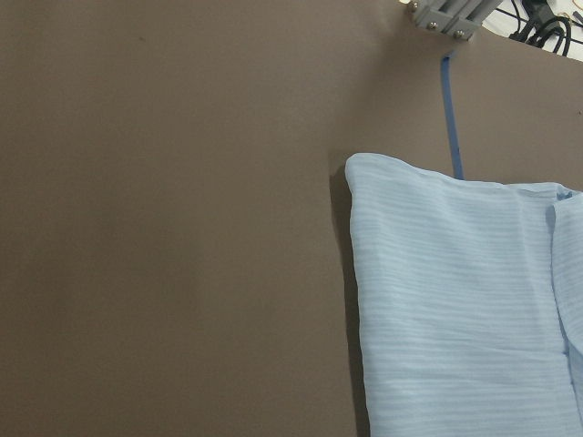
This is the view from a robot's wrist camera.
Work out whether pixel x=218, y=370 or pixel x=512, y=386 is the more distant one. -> pixel x=512, y=386
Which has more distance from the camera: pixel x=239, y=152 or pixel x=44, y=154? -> pixel x=239, y=152
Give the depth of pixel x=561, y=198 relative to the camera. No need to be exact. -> 16 inches
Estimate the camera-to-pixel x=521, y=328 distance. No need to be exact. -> 14 inches
